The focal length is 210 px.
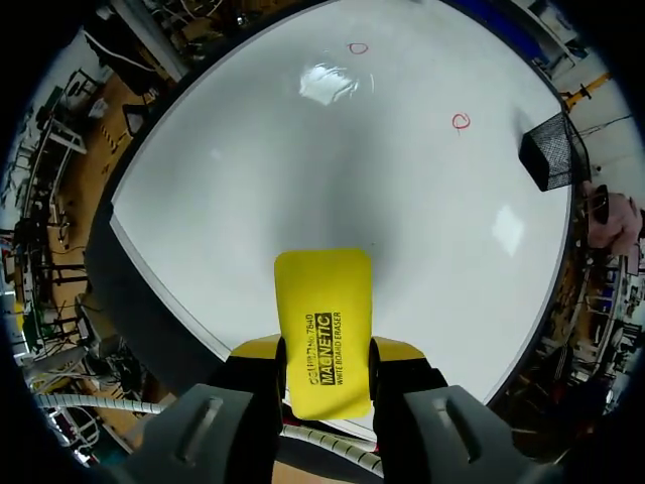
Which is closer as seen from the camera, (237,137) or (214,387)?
(214,387)

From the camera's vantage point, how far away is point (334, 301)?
0.313ft

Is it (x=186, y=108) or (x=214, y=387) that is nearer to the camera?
(x=214, y=387)

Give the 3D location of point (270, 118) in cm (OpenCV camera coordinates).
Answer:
(-5.7, -12.8, 17.9)

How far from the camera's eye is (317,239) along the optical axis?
0.18m

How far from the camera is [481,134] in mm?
181

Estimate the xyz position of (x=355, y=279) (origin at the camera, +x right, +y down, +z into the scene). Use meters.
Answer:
(0.013, 0.015, 0.098)

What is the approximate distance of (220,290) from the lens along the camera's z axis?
0.571 feet

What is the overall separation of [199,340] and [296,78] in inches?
11.79

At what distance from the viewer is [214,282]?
0.17 metres

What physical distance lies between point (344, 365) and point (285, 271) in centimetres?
5.3

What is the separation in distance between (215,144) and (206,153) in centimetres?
1.3

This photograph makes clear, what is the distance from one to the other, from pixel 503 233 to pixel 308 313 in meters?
0.23

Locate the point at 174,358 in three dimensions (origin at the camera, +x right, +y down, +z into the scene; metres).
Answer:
(-0.175, 0.127, 0.171)

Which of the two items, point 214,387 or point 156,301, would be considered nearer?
point 214,387

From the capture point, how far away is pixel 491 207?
0.18 meters

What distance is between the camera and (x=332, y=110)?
0.18 metres

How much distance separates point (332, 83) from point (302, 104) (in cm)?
4.5

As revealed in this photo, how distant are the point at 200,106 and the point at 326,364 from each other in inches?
11.25

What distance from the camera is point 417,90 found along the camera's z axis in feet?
0.60

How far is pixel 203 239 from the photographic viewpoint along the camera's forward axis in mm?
175
